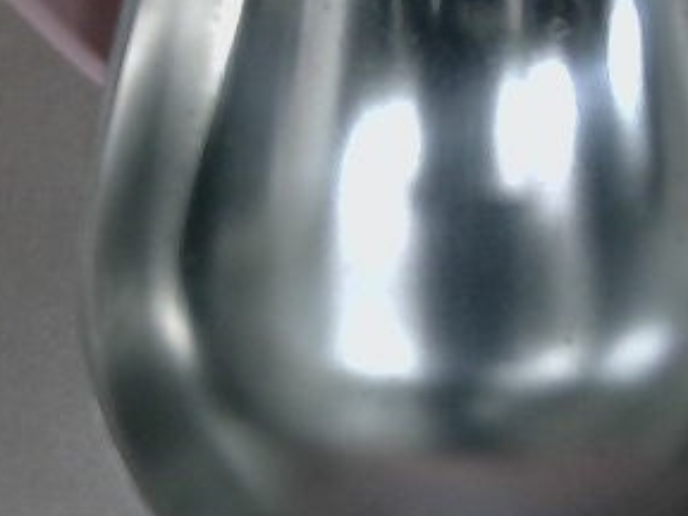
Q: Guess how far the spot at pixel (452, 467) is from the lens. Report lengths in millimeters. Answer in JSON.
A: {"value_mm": 126}
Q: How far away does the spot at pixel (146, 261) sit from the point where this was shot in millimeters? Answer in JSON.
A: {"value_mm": 134}
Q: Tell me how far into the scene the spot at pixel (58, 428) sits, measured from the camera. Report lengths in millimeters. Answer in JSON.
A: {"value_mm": 393}
